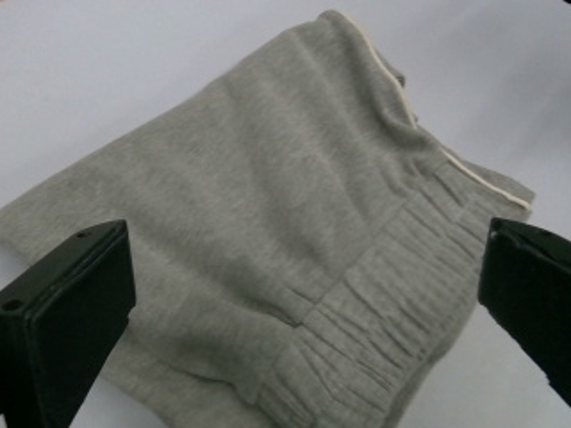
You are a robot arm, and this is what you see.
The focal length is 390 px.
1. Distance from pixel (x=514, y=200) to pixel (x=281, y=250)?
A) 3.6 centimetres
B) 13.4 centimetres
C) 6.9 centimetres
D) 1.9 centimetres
B)
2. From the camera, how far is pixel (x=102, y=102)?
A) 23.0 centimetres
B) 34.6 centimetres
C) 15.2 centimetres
A)
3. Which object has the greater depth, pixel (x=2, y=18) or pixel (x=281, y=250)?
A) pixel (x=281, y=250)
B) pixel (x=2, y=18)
B)
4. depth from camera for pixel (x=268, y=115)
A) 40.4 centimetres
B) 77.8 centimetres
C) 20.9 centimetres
C)
